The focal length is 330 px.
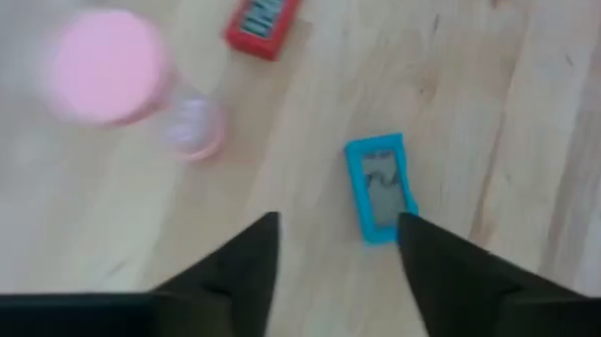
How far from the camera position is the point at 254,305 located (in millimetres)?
76

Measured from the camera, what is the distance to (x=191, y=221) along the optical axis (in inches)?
8.16

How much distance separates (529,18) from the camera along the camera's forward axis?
0.220 m

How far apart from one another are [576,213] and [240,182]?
0.215 m

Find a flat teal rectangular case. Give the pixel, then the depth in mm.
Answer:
(379,186), 206 mm

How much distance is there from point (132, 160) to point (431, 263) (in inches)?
7.66

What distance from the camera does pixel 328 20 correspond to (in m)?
0.222

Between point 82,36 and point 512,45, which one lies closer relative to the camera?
point 82,36

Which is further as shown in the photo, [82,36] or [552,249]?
[552,249]

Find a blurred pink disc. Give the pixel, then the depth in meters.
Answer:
(107, 67), 0.117 meters

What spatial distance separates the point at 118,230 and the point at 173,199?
0.039m

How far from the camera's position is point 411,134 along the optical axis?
21.2cm

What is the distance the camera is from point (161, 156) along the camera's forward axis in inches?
8.37

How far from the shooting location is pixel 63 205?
0.210 metres

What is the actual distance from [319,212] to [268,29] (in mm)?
121

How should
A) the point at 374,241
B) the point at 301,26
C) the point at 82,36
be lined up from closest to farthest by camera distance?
1. the point at 82,36
2. the point at 374,241
3. the point at 301,26

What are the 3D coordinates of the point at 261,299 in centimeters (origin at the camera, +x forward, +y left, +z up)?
(8.2, 1.0, -3.3)

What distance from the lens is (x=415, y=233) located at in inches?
3.56

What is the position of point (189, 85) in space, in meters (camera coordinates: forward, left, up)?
(0.218, 0.074, 0.055)
